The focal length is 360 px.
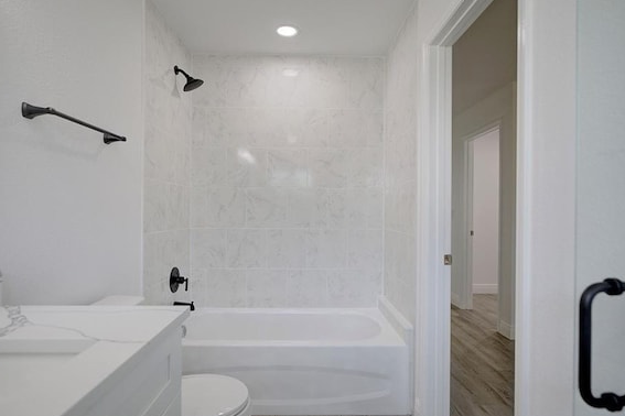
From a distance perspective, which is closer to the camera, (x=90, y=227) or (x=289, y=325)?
(x=90, y=227)

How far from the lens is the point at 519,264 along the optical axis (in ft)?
3.47

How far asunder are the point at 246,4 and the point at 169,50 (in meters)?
0.63

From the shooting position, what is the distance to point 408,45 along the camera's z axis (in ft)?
7.45

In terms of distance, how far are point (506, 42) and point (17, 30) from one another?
2.93 m

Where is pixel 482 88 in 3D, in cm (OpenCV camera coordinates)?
(174, -123, 374)

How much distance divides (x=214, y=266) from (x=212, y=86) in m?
1.43

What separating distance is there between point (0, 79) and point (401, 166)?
78.5 inches

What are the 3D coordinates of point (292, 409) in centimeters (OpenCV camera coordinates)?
(-12, 117, 208)

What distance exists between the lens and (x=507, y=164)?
3502 millimetres

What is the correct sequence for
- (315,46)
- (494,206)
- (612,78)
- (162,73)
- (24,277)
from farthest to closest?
(494,206), (315,46), (162,73), (24,277), (612,78)

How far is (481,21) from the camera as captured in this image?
8.05 feet

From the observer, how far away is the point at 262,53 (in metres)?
2.83

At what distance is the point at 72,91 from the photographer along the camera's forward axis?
140 centimetres

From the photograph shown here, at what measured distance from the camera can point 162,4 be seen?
2.18m

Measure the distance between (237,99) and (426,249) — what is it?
1.86m

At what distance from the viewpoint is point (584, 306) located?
2.43ft

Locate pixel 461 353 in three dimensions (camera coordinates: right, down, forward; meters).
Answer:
(1.24, 1.22, 3.03)

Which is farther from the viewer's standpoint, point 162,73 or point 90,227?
point 162,73

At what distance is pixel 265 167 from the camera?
285 cm

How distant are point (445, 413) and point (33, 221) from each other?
206 centimetres

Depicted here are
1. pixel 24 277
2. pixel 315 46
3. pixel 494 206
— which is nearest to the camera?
pixel 24 277

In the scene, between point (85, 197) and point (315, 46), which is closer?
point (85, 197)
